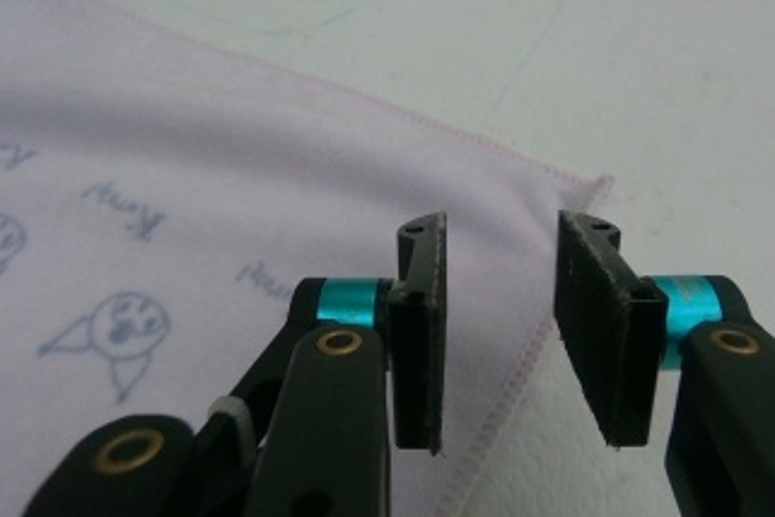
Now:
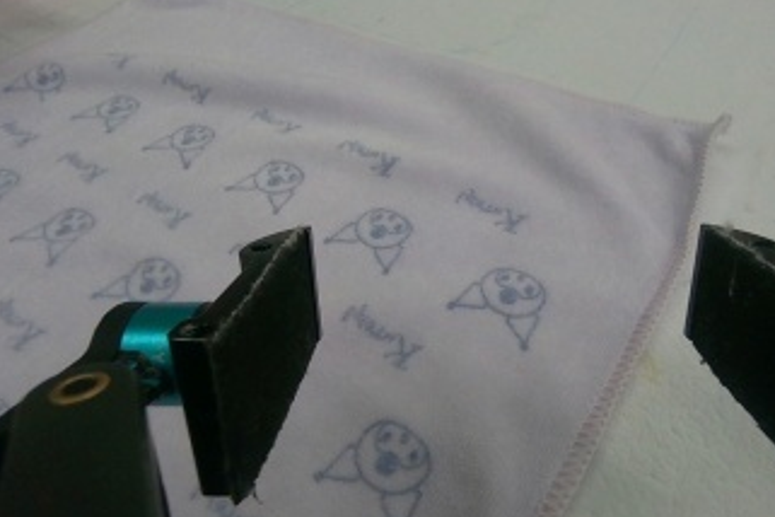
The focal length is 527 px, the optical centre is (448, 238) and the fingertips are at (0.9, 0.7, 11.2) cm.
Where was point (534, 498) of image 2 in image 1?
out of view
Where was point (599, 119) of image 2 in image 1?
[454, 155]
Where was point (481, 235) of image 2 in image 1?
[263, 333]
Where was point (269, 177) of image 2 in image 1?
out of view
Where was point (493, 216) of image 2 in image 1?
[283, 303]
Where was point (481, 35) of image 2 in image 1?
[308, 12]
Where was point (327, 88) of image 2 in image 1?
[81, 92]
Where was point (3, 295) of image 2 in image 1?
out of view
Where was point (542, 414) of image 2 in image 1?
out of view
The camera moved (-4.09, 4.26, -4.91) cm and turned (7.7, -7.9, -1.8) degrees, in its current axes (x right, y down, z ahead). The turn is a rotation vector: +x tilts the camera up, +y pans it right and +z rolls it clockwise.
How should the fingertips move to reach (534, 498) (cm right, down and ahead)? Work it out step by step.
In image 1: out of view, so can't triangulate
Depth ~ 12.9 cm
Right of the camera = (x - centre x) * depth / focal length = (534 - 448) * 12.9 / 527 = 2.1 cm
Down from the camera = (y - centre y) * depth / focal length = (498 - 238) * 12.9 / 527 = 6.4 cm
From the fingertips = (right, down, depth) - fingertips = (2.1, 6.4, 12.9) - (0.9, 0.7, 11.2) = (1.2, 5.7, 1.7) cm
Would the fingertips close on that exact spot? no
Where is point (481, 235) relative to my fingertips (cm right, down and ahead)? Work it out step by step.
In image 1: (263, 333)
Lens distortion: small
Without the rotation = (263, 333) rotated by (-7.7, 7.9, 1.8) degrees = (333, 398)
Shift in y = 398 - 235 = 163 px
Pixels from centre = 398 - 238 = 160 px
Depth = (focal length * move down - pixels from centre * move ahead) / shift = (527 * 4.26 - 160 * (-4.91)) / 163 = (2245.02 - (-785.6)) / 163 = 3030.62 / 163 = 18.6 cm
Right of the camera = (x - centre x) * depth / focal length = (481 - 448) * 18.6 / 527 = 1.2 cm
Down from the camera = (y - centre y) * depth / focal length = (235 - 238) * 18.6 / 527 = -0.1 cm
From the fingertips = (right, down, depth) - fingertips = (1.2, -0.1, 18.6) - (0.9, 0.7, 11.2) = (0.3, -0.8, 7.4) cm
Would the fingertips close on that exact spot? no
